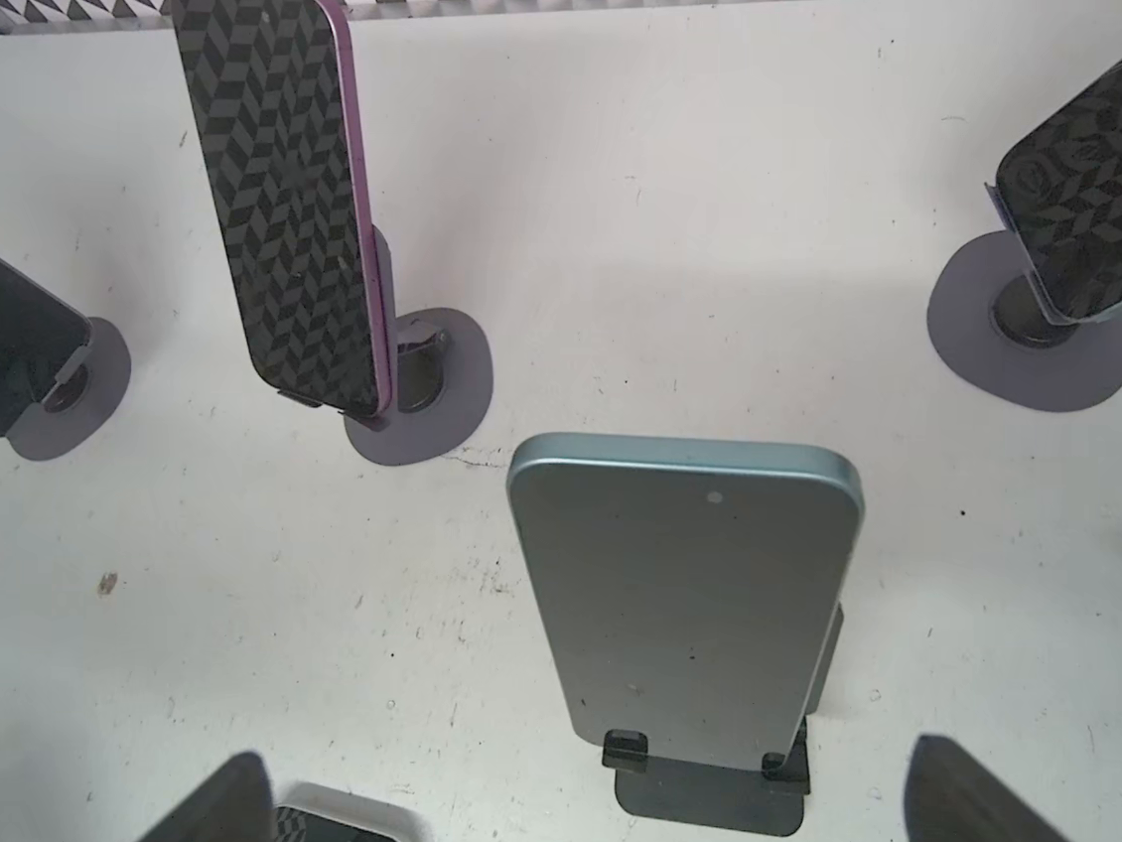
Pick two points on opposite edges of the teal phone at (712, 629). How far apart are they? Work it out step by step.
True size ~ 7.3 cm
Opposite edges: (537, 606), (835, 646)
Size in the image = sqrt((835 - 537)**2 + (646 - 606)**2) = 301 px
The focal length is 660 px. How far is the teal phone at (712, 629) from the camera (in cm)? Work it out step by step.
Depth = focal length * true size / size in the image = 660 * 7.3 / 301 = 16.0 cm
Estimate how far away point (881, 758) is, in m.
0.249
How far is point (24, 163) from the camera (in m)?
0.482
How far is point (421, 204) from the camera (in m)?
0.393
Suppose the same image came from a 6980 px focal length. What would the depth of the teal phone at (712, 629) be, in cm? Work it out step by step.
Depth = focal length * true size / size in the image = 6980 * 7.3 / 301 = 169.3 cm
